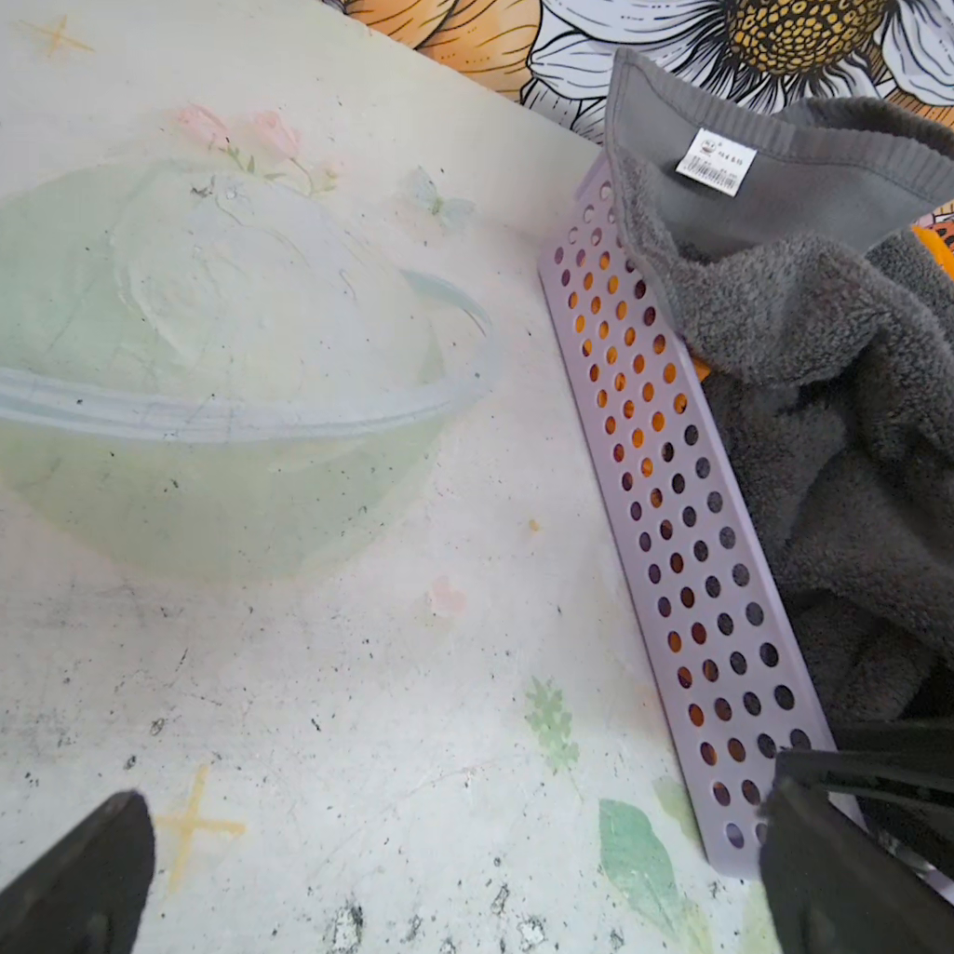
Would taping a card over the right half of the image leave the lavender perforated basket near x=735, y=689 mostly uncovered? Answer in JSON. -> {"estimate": "no"}
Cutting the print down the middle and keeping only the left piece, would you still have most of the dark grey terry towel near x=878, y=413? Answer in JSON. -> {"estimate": "no"}
